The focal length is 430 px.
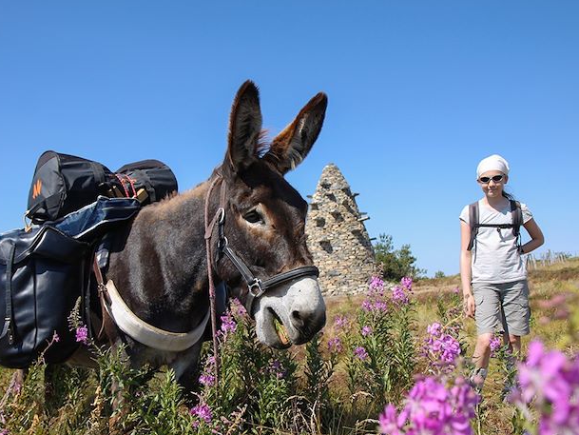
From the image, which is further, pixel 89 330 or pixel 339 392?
pixel 339 392

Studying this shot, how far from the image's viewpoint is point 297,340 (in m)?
2.51

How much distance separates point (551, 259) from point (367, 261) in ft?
88.7

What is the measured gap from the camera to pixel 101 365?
2631 mm

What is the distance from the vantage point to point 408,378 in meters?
4.20

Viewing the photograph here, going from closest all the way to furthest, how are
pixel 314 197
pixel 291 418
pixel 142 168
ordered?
pixel 291 418 → pixel 142 168 → pixel 314 197

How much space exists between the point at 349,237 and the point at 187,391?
87.9 feet

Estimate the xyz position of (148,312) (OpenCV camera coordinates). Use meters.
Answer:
(-1.02, 0.69, 3.03)

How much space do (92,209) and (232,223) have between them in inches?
50.2

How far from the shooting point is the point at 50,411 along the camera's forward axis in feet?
11.9

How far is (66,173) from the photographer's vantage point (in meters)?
3.62

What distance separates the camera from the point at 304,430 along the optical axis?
10.4 ft

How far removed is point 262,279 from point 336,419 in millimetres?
1759

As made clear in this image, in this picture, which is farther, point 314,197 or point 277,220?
point 314,197

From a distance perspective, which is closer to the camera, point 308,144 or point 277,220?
point 277,220

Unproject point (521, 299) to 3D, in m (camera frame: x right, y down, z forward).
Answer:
(2.39, 0.85, 4.45)

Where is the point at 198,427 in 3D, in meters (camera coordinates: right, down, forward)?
(-0.54, 1.24, 2.46)

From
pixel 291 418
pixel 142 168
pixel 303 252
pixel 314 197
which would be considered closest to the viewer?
pixel 303 252

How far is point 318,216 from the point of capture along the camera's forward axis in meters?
30.6

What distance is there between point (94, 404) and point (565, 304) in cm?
268

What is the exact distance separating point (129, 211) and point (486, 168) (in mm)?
3524

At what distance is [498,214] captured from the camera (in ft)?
15.1

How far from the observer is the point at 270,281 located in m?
2.62
